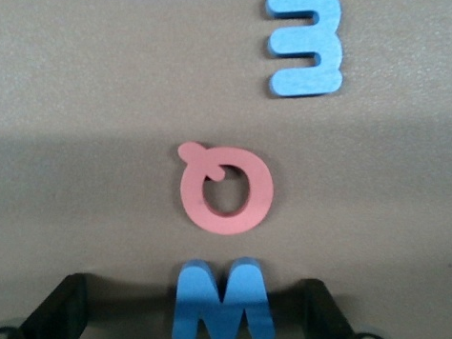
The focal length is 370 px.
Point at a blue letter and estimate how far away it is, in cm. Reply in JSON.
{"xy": [196, 303], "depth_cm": 13.6}
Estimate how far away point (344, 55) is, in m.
0.132
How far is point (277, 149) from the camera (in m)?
0.136
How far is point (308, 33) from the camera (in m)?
0.124
